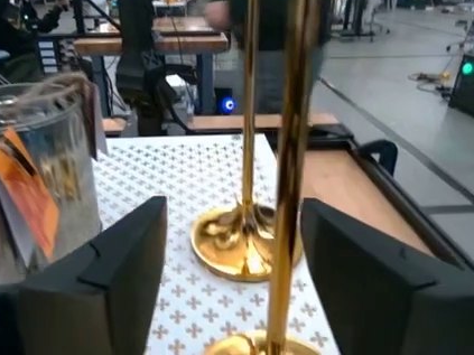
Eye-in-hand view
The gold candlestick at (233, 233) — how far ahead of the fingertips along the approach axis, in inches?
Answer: 3.3 in
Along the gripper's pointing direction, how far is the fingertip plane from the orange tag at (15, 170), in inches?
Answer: 1.4 in
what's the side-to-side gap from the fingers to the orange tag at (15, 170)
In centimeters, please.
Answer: Left: 8.5 cm
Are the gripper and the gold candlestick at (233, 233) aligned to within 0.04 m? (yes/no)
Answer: No
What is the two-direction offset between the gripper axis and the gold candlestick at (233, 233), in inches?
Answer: Right: 0.3 in; down: 2.4 in
